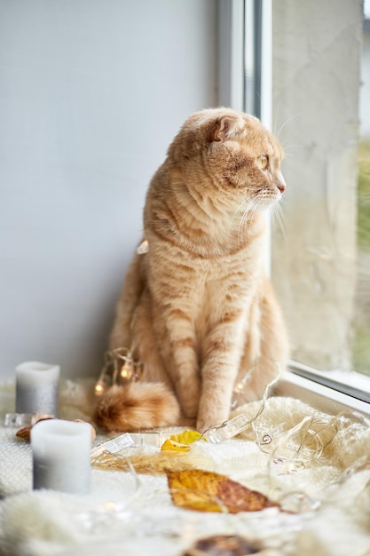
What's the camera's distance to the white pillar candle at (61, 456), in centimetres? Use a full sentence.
In camera coordinates, the white pillar candle at (61, 456) has a depth of 80.0 centimetres.
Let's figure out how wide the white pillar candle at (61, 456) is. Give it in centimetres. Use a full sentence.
Edge to edge, the white pillar candle at (61, 456) spans 5.3 centimetres.
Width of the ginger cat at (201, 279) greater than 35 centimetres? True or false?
False.
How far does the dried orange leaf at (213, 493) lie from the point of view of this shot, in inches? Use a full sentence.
The estimated depth of the dried orange leaf at (213, 493) from the camera is 32.5 inches.
